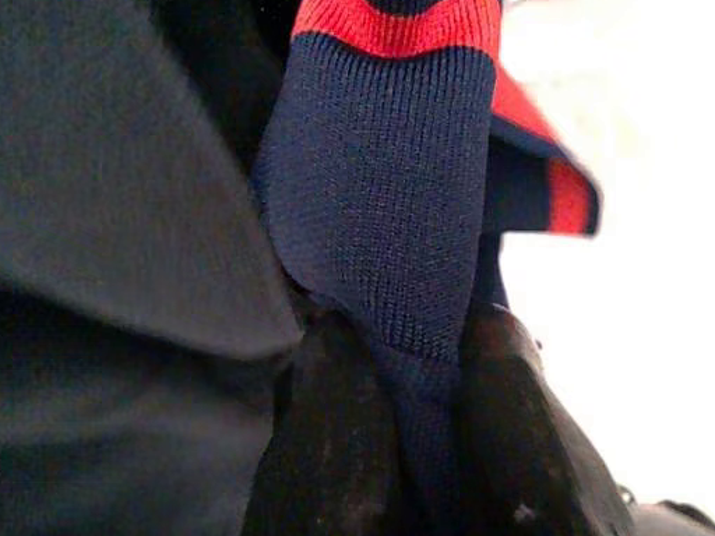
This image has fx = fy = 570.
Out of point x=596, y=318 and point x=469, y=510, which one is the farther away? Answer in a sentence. Between point x=596, y=318 and point x=469, y=510, the one lying at greater depth is point x=596, y=318.
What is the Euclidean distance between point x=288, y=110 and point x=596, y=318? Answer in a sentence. The distance of point x=288, y=110 from point x=596, y=318 is about 609 mm.
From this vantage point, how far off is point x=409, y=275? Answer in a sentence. The distance between the lens and point x=409, y=275 is 71 mm.
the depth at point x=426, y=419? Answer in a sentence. Point x=426, y=419 lies at roughly 69 mm from the camera.
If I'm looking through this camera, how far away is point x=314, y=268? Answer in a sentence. Point x=314, y=268 has a depth from the camera of 78 mm.
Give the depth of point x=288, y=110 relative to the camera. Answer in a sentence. The photo places point x=288, y=110 at a depth of 81 mm.
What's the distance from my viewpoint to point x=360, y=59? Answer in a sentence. By my estimate, point x=360, y=59 is 75 mm from the camera.
